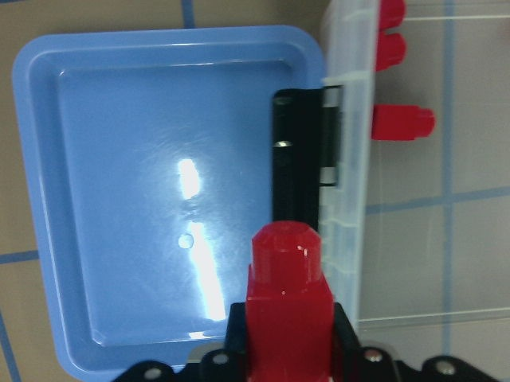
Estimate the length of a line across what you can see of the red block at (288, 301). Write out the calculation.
True span: about 3.0 cm
Endpoints: (246, 301), (333, 301)
Span in the image = 333 - 246 = 87 px
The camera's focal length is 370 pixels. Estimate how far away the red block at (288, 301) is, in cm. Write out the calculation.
Depth = focal length * true span / span in the image = 370 * 3.0 / 87 = 12.8 cm
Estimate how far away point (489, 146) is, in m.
0.37
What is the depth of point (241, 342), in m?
0.12
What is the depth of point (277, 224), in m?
0.14
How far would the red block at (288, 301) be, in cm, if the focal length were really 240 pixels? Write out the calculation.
Depth = focal length * true span / span in the image = 240 * 3.0 / 87 = 8.3 cm
